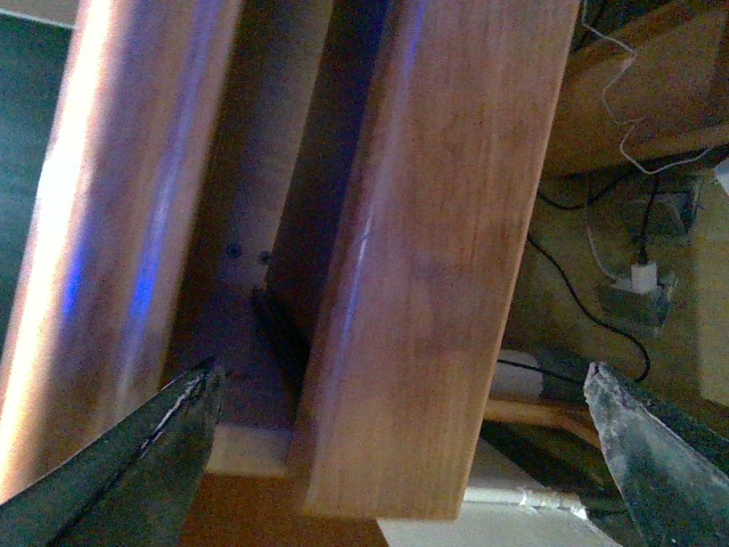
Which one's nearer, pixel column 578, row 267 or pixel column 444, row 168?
pixel column 444, row 168

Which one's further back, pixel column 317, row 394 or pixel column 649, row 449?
pixel column 317, row 394

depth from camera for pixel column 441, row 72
around 104 mm

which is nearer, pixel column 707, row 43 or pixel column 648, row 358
pixel column 707, row 43

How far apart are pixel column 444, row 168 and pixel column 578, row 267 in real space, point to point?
around 883 mm

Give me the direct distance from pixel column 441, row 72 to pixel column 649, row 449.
around 88 mm

